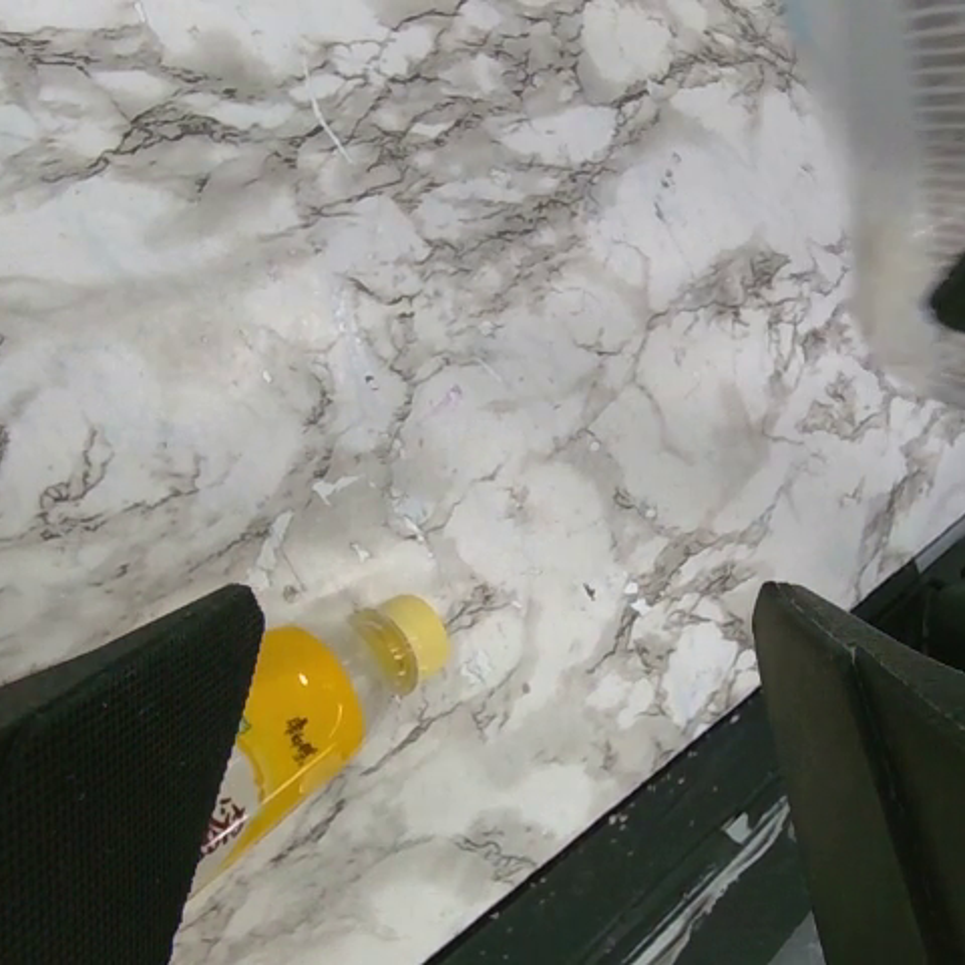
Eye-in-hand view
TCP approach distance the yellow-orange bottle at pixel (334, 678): 0.04 metres
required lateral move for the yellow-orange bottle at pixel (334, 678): Left
